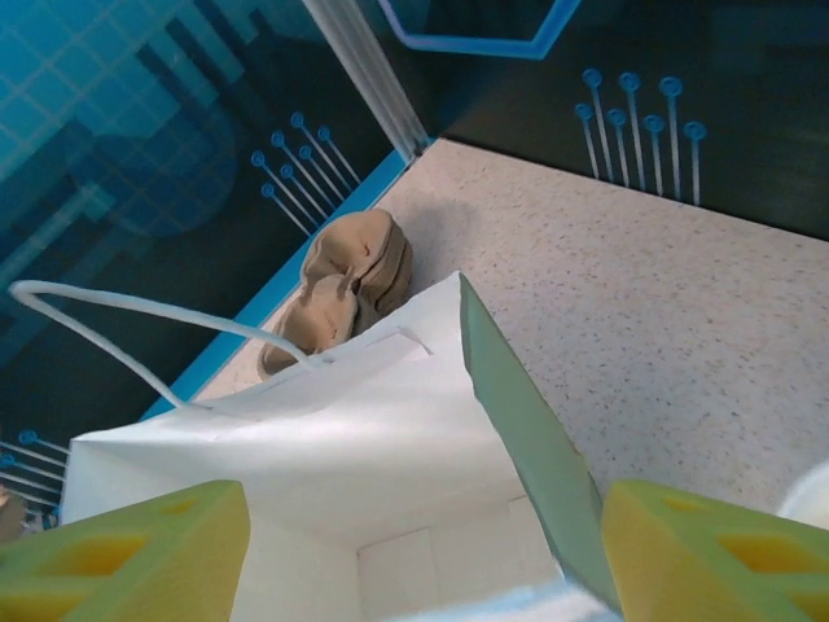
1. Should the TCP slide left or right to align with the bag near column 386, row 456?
left
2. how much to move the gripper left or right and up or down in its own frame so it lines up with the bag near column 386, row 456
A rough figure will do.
left 0.02 m / down 0.14 m
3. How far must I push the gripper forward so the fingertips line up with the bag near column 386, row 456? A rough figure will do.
0.17 m
